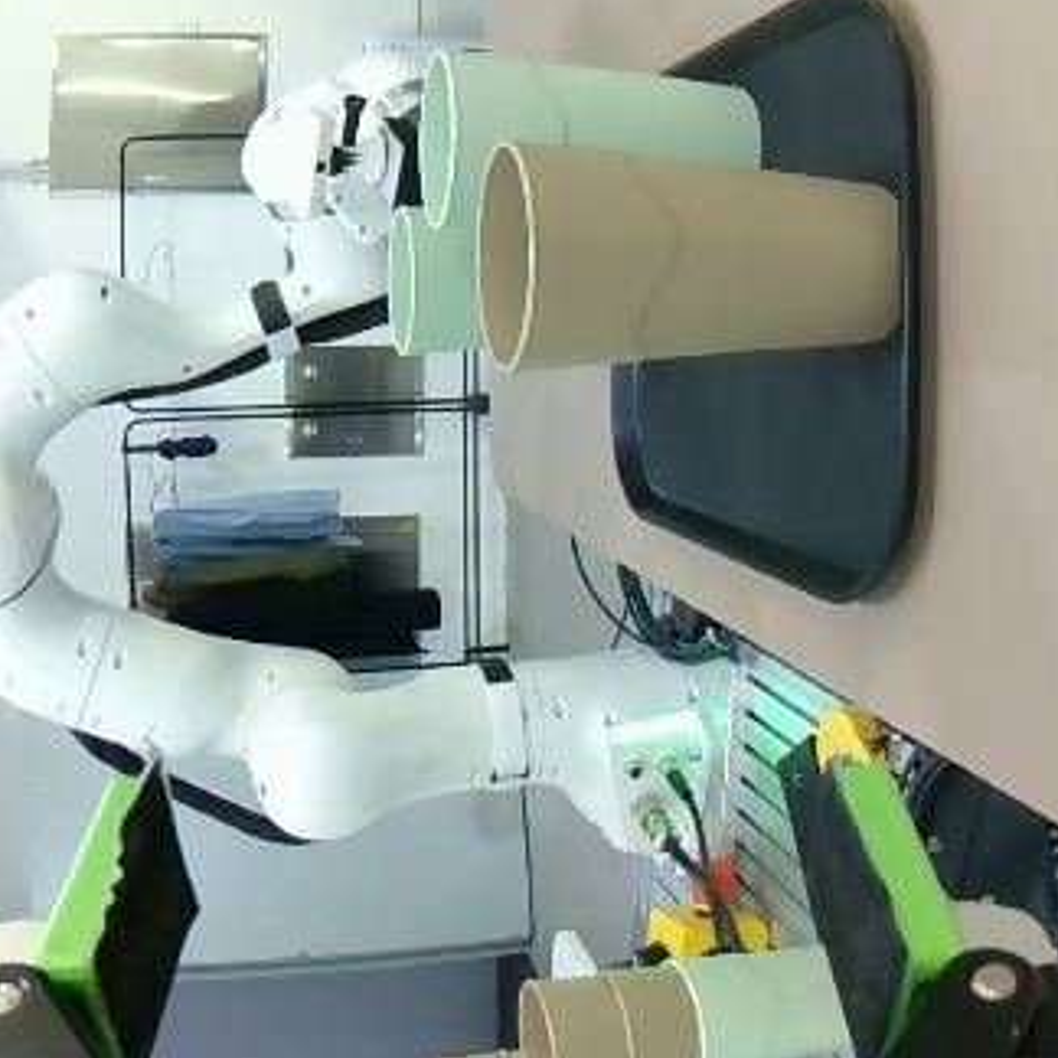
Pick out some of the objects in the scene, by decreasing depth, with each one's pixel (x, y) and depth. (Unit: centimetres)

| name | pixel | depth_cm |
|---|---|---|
| blue folded cloth | [230, 527] | 440.0 |
| light green cup | [432, 272] | 63.7 |
| light green cup | [475, 102] | 51.4 |
| beige cup | [586, 256] | 39.9 |

